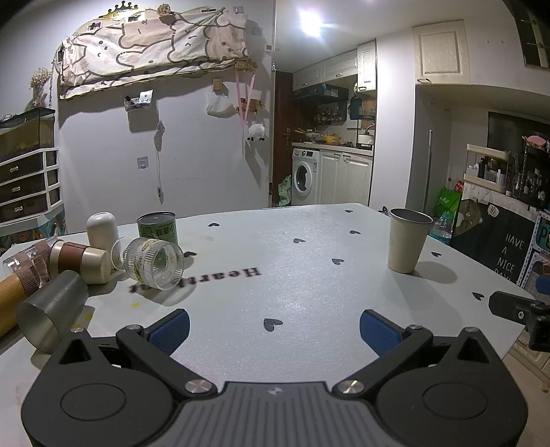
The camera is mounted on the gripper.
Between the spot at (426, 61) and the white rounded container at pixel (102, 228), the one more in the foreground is the white rounded container at pixel (102, 228).
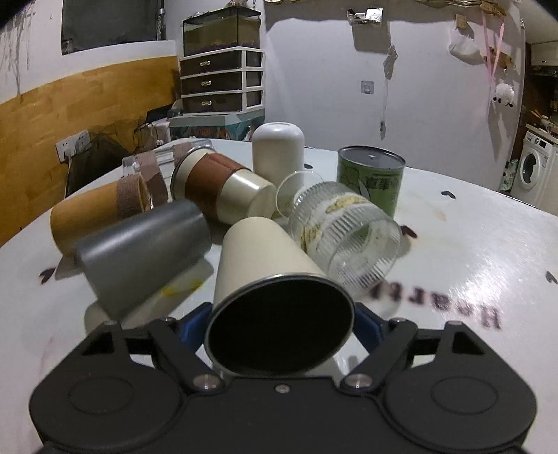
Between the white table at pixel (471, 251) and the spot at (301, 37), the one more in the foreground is the white table at pixel (471, 251).
